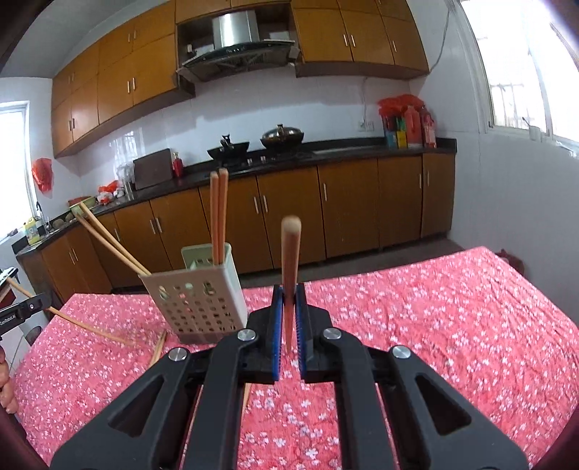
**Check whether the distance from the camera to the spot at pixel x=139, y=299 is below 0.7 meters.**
yes

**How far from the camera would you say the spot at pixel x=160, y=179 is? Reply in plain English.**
1.70 meters from the camera.

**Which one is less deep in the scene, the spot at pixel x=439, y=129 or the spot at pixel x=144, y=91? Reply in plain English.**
It looks like the spot at pixel x=144, y=91 is nearer.

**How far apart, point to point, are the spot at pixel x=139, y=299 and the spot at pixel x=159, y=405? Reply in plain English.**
0.51 meters or so.

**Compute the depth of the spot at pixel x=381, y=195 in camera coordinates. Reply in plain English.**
That's 1.43 meters.

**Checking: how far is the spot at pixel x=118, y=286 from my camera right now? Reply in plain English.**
Maybe 1.54 meters.

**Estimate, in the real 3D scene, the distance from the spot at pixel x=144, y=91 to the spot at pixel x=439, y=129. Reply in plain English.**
Roughly 2.39 meters.

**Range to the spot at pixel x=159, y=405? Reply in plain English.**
Somewhere near 0.04 meters.

